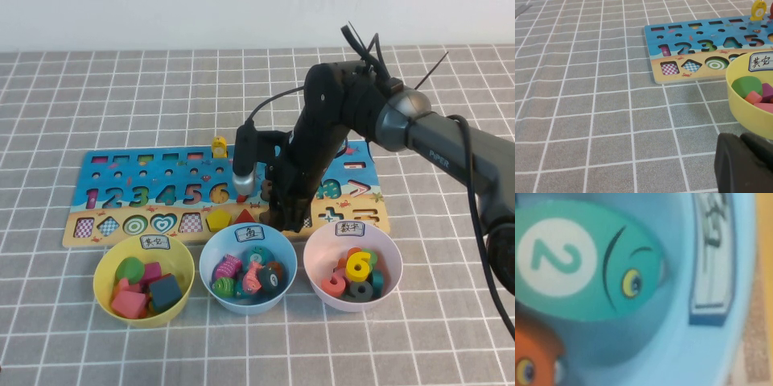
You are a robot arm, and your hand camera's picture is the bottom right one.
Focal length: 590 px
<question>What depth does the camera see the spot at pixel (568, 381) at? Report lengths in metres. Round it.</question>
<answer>0.13 m</answer>
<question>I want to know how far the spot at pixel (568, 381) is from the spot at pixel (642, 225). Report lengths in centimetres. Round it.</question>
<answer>4 cm</answer>
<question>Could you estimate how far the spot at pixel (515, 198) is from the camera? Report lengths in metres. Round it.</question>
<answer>0.12 m</answer>
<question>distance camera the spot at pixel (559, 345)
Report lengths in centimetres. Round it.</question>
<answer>13 cm</answer>
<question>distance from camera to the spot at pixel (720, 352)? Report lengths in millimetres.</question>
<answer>84 mm</answer>
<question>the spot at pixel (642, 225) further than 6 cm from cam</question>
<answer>yes</answer>
